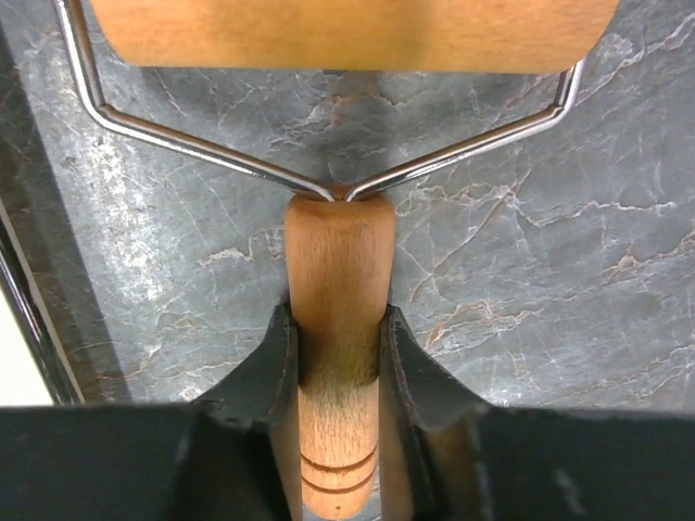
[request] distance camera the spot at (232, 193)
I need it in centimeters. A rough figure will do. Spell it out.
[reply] Thirteen centimetres.
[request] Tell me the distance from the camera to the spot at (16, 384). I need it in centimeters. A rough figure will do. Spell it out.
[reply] Fifteen centimetres.
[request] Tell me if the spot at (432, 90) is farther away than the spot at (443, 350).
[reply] No.
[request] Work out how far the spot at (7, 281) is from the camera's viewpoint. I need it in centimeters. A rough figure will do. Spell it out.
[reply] Twelve centimetres.
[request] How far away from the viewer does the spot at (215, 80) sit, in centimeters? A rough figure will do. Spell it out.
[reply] Twelve centimetres.
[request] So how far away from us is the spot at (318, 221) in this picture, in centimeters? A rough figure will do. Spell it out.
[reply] Eleven centimetres.
